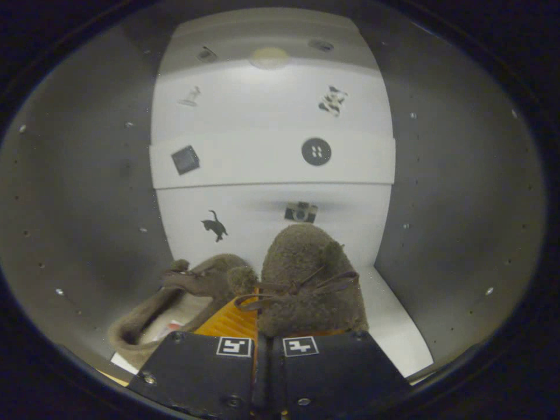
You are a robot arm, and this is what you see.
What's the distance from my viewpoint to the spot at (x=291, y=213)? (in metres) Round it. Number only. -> 0.26
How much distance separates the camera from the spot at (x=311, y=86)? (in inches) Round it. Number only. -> 8
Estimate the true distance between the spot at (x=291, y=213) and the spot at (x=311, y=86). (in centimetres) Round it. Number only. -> 21
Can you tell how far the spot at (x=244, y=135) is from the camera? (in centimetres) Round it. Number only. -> 23
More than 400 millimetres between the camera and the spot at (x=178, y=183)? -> no
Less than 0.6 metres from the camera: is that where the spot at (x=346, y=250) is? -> yes
